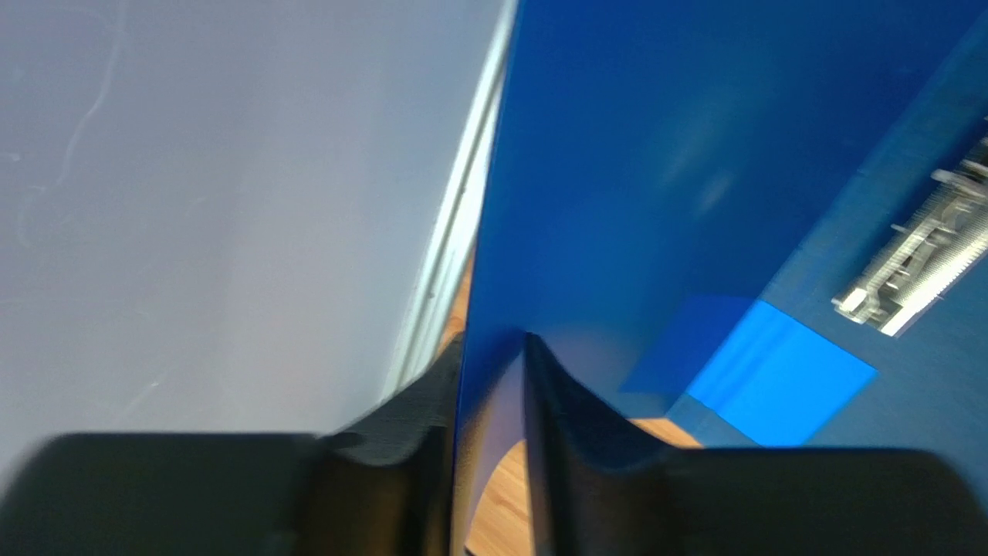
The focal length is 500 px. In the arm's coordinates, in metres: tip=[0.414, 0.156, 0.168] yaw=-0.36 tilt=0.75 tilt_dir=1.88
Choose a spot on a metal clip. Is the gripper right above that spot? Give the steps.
Metal clip: at (935, 248)
Where the gripper would land: (641, 242)
Error right in the picture ≈ 0.125 m
Error up in the picture ≈ 0.014 m
Picture right, in the arm's axes = (cos(yaw), sin(yaw)) = (cos(-0.36), sin(-0.36)) = (0.936, -0.352)
Picture up, in the arm's axes = (-sin(yaw), cos(yaw)) = (0.352, 0.936)
Move = error right × picture right + error up × picture up = 0.125 × (0.936, -0.352) + 0.014 × (0.352, 0.936) = (0.122, -0.031) m
Target = tip + move = (0.414, 0.156) + (0.122, -0.031) = (0.536, 0.125) m
Distance to move = √(0.122² + (-0.031)²) = 0.126 m
Lined up (within 0.02 m)? 0.126 ≥ 0.02, so no
